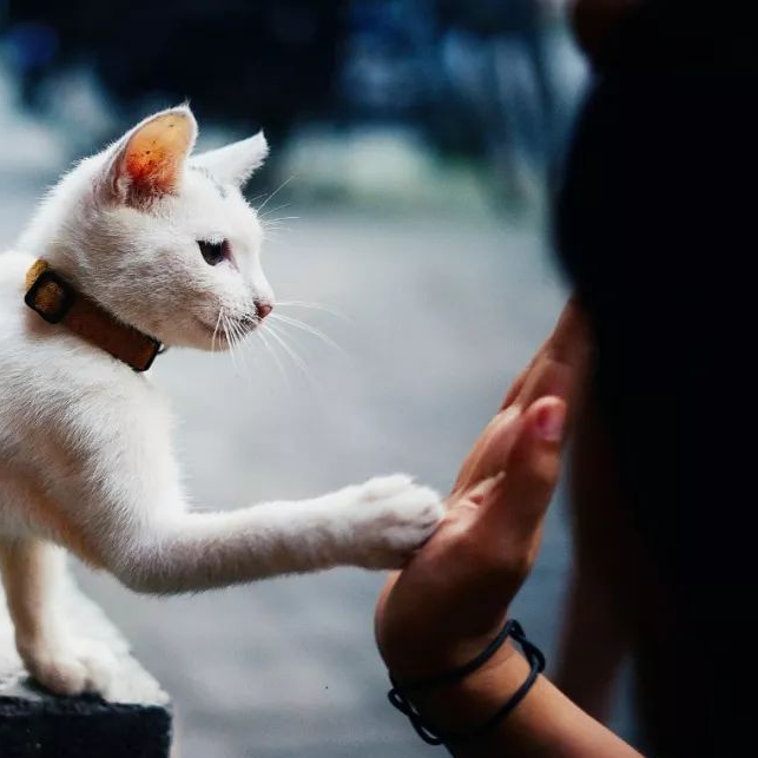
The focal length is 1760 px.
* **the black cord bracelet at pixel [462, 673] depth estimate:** 0.64 meters
